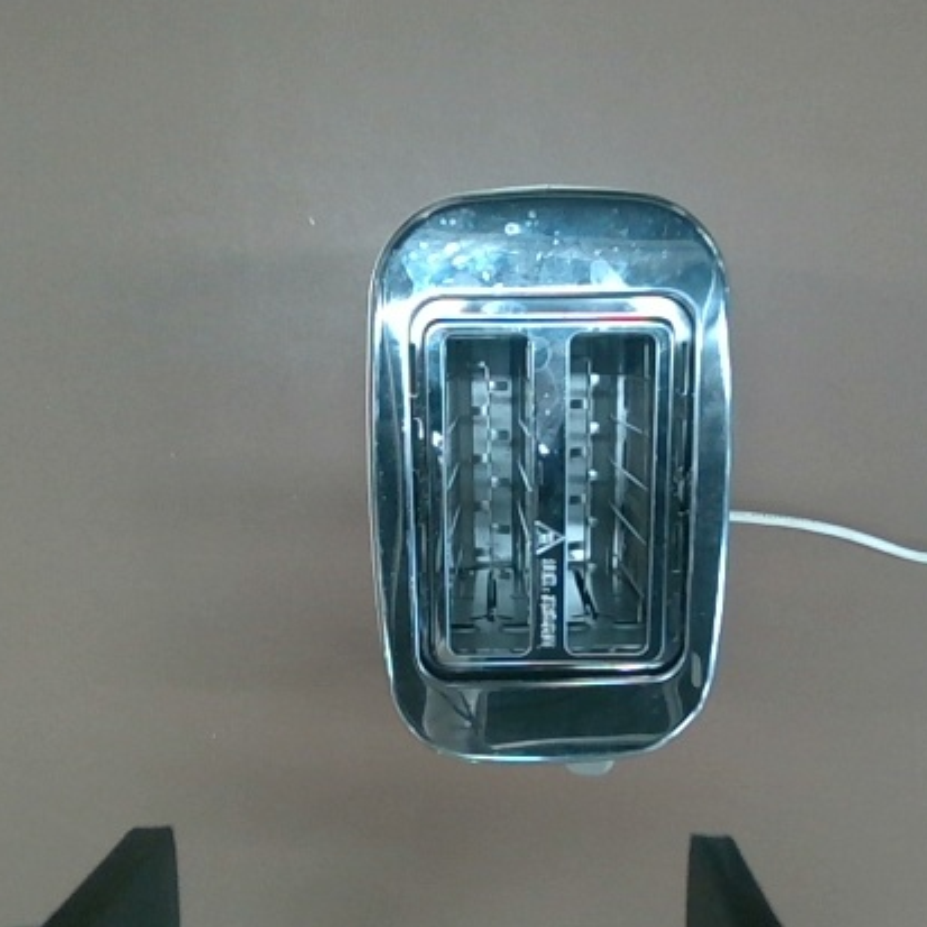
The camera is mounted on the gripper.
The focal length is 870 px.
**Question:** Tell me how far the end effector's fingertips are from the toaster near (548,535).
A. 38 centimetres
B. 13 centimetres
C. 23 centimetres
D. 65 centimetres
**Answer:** C.

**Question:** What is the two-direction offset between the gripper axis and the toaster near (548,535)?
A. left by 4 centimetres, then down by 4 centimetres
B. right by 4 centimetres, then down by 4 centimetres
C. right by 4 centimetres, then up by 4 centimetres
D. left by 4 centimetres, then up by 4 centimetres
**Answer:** C.

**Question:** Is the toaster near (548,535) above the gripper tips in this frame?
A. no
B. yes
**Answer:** B.

